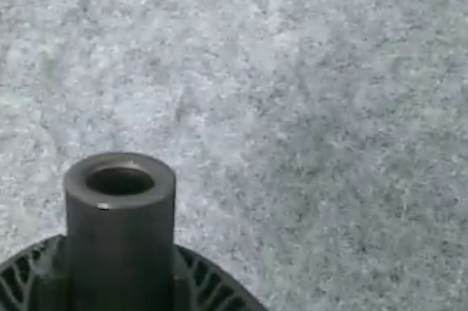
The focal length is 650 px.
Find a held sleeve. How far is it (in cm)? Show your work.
Pixel: (118, 223)
Opposite edges: (68, 262), (172, 262)
Size in the image = 172 - 68 = 104 px
Real size ≈ 1.9 cm
Distance = focal length * real size / size in the image = 650 * 1.9 / 104 = 11.9 cm
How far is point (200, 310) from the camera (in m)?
0.110
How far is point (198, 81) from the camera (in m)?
0.255
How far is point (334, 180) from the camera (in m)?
0.226
